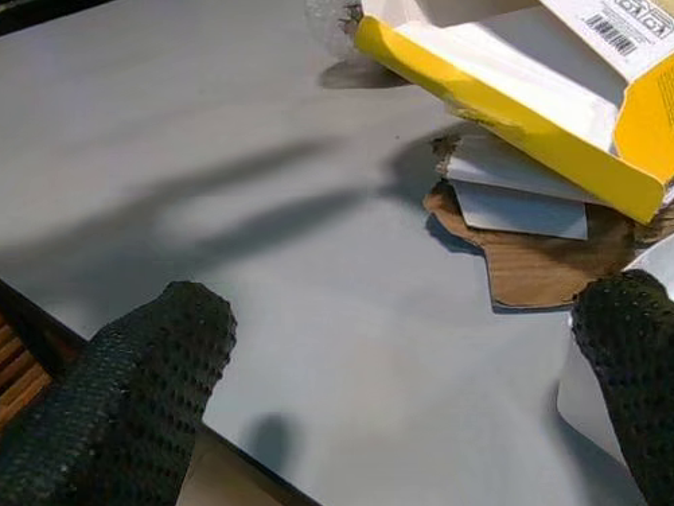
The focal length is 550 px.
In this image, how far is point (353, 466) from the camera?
0.129m

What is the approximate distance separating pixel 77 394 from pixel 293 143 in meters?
0.209

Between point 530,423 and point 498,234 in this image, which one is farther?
point 498,234

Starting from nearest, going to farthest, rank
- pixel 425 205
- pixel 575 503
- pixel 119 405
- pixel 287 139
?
pixel 119 405, pixel 575 503, pixel 425 205, pixel 287 139

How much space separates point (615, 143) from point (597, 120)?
0.037ft

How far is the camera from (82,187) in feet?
0.878

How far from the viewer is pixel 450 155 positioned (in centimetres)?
18.7

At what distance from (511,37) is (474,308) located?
90 millimetres

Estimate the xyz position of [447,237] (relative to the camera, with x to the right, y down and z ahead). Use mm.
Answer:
(38, -5, 186)

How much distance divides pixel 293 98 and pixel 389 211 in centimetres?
13.1

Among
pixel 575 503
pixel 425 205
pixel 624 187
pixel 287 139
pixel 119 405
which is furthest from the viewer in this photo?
pixel 287 139

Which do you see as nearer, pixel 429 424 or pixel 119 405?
pixel 119 405

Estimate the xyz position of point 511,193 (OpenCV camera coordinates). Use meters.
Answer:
(0.061, -0.021, 0.188)

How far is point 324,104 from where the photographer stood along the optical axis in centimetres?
29.1

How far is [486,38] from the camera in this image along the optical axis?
0.175 meters

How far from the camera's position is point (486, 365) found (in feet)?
0.470

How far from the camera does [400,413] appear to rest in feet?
0.451

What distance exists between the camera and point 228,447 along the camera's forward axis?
0.466ft

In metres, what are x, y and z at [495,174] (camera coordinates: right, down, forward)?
(0.053, -0.026, 0.179)

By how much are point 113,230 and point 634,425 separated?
0.686 ft

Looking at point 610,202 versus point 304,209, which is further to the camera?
point 304,209

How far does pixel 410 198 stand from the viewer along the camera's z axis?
0.208 m

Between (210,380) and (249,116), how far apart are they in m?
0.225
